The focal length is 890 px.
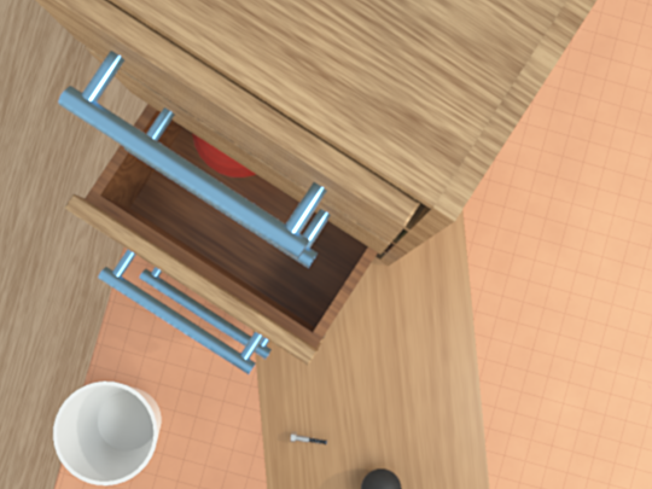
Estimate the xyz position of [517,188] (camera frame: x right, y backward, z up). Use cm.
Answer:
(19.2, -89.1, 5.6)

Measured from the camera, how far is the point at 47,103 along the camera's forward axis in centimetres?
182.4

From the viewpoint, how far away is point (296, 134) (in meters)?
0.378

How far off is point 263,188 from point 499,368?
0.310 m

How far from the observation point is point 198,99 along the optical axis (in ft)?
1.326

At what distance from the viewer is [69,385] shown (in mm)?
1790

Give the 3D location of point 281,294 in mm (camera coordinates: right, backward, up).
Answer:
(-37, -746, -41)

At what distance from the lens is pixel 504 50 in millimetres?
366

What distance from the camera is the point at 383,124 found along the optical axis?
14.35 inches

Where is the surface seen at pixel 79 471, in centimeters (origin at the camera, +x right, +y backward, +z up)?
(-21.9, -80.2, -20.2)

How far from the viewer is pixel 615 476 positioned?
87.2 centimetres

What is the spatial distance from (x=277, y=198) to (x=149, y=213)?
4.20 inches

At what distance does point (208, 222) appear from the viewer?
0.751 m

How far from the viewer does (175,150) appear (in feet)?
2.476

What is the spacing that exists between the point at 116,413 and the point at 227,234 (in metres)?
0.250

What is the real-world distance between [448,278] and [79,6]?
1.863 feet
